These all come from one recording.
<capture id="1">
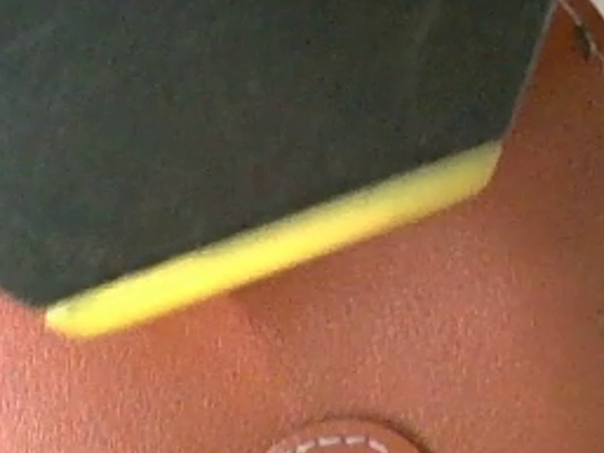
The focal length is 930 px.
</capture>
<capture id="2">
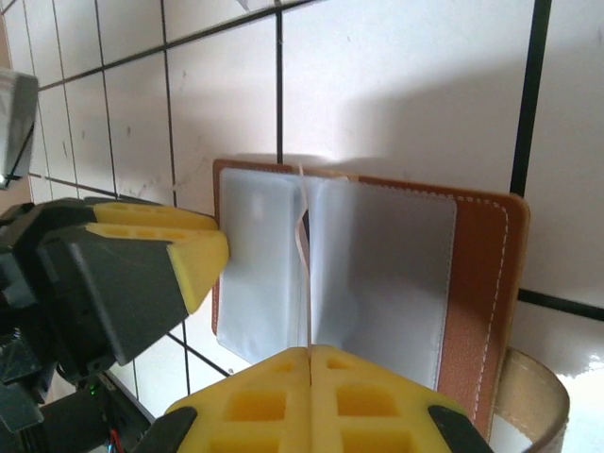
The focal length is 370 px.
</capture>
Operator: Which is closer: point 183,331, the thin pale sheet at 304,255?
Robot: thin pale sheet at 304,255
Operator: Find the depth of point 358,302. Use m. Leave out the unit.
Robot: 0.138
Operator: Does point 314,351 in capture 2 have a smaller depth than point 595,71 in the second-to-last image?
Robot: Yes.
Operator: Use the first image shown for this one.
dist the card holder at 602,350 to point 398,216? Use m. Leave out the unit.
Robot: 0.044
